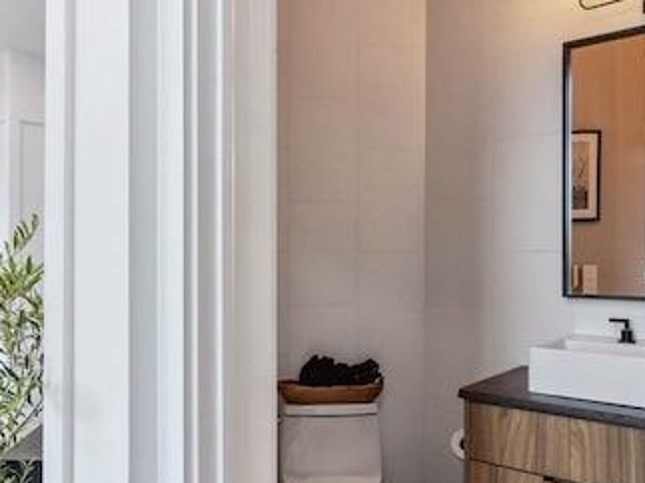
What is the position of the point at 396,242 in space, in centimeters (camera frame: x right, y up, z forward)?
(29, -1, 260)

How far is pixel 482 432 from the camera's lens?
1.90 metres

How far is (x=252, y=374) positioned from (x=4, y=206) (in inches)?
169

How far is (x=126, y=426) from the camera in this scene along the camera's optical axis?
2.52 feet

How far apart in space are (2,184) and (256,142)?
425 cm

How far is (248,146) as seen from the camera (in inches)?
35.3

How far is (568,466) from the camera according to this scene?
1754 mm

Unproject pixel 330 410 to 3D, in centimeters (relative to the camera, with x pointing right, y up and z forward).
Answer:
(2, -63, 233)

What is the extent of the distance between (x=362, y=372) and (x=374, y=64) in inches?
48.9

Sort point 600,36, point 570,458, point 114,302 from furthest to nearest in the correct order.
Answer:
point 600,36 > point 570,458 > point 114,302

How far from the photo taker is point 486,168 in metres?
2.44

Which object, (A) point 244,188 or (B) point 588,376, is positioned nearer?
(A) point 244,188

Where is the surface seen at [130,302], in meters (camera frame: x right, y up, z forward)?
(-0.25, -0.08, 0.77)

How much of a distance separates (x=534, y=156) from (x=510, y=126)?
15cm

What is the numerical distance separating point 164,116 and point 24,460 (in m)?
0.74

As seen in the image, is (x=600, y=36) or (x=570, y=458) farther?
(x=600, y=36)

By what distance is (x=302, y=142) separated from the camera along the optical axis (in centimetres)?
252

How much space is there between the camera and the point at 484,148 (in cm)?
245

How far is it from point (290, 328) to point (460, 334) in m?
0.67

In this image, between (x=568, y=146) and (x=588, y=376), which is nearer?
(x=588, y=376)

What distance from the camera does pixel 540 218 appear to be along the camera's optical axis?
232cm

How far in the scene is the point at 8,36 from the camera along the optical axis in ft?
13.4

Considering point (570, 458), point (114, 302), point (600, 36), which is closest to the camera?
point (114, 302)
